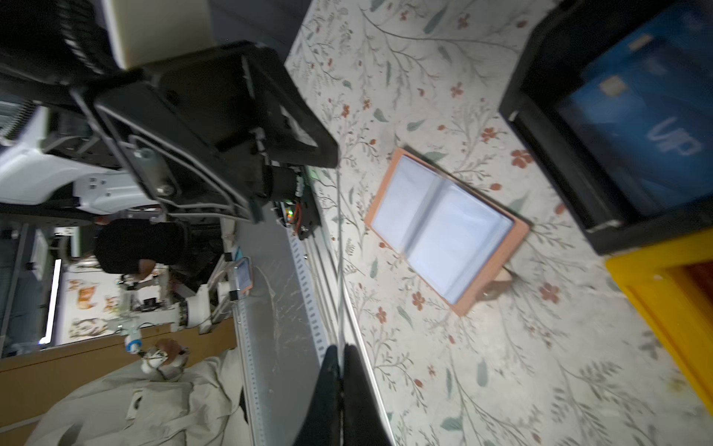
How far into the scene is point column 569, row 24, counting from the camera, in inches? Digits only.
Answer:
5
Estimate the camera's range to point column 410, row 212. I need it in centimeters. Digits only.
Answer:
28
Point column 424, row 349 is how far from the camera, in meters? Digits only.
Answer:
0.28
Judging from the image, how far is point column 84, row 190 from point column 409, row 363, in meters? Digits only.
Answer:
0.49
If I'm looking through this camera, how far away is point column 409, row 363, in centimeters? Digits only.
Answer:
30
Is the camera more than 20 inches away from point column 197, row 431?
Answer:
yes
